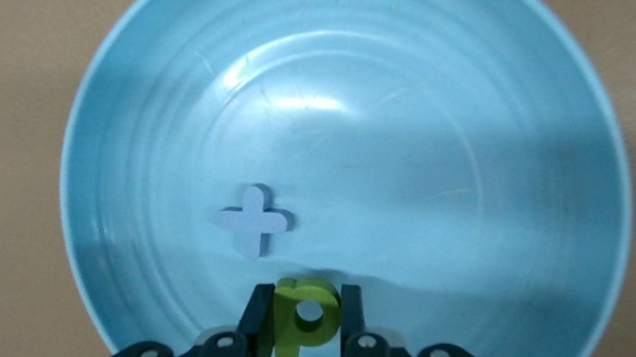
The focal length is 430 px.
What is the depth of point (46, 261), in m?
0.196
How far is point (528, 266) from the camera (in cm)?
15.6
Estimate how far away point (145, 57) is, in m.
0.159
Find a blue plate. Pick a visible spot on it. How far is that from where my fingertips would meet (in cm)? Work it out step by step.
Where the fingertips would meet: at (306, 326), depth: about 16.4 cm
Blue plate: at (439, 116), depth: about 15.8 cm
Forward = object depth - fingertip depth = 15.8 - 16.4 = -0.6 cm
Right of the fingertips: about 5.0 cm
Down from the fingertips: about -8.0 cm
Total distance = sqrt(forward^2 + right^2 + down^2) = sqrt((-0.6)^2 + 5.0^2 + (-8.0)^2) = 9.5 cm
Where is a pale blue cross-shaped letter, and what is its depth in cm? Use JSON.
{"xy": [252, 220], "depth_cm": 16.5}
